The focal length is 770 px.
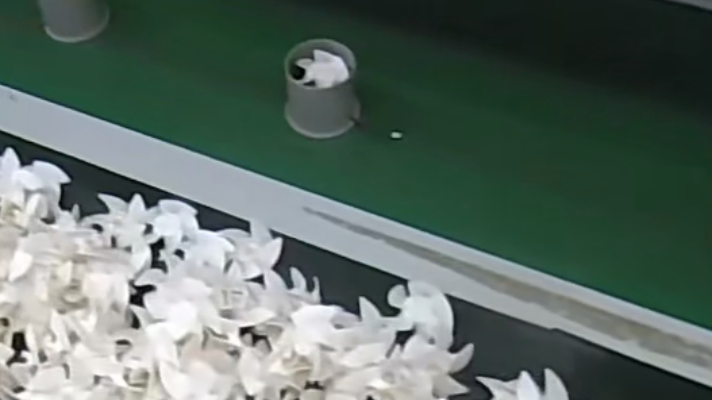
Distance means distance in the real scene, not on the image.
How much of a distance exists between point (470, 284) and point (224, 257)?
0.520ft

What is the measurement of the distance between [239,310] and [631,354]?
235 mm

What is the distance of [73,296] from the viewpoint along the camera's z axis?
46.6 cm

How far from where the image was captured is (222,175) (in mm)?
544

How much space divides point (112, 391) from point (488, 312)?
228mm

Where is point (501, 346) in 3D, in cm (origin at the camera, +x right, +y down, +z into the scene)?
(8.7, 8.7, 47.4)

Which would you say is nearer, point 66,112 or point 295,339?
point 295,339

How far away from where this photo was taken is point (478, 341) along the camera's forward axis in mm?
477

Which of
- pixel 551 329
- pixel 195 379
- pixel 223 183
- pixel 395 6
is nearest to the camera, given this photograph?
pixel 195 379

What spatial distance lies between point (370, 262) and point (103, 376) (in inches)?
7.02

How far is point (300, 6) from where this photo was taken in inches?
33.22

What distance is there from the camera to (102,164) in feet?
1.82

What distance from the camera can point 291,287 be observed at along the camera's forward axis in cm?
49.1

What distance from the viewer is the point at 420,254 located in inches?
20.15

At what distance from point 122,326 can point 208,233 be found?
3.45 inches

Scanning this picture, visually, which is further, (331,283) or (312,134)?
(312,134)

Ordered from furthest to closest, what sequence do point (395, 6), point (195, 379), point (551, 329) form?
point (395, 6), point (551, 329), point (195, 379)

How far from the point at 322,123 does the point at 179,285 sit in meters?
0.17

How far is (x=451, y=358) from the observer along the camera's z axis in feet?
1.52

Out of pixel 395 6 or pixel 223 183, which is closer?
pixel 223 183

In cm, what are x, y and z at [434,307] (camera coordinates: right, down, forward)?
(4.8, 6.6, 48.5)

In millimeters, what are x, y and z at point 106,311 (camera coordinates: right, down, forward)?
(-147, 66, 450)

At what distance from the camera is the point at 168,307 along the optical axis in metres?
0.46
